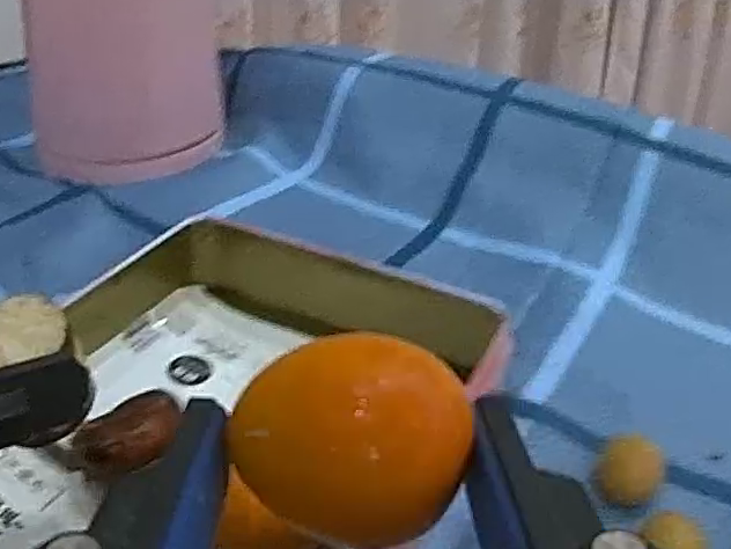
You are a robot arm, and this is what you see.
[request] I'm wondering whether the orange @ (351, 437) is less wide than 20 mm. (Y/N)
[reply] N.
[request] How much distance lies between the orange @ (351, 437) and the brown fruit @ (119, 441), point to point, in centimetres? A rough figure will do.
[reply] 15
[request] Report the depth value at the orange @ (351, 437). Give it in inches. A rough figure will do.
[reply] 4
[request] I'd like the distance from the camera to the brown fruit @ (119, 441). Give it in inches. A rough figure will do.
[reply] 9
